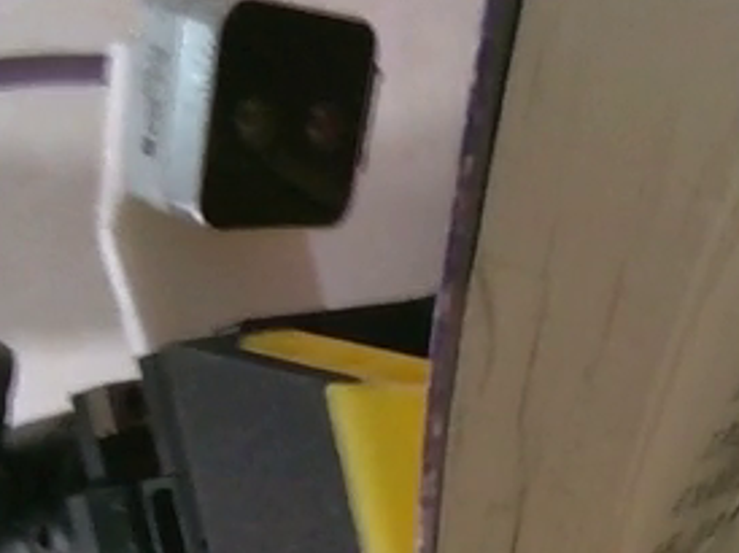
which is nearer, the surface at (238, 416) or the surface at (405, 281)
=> surface at (238, 416)
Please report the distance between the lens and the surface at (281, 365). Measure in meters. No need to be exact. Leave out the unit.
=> 0.15
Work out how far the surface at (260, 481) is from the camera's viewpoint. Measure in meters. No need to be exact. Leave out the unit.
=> 0.15
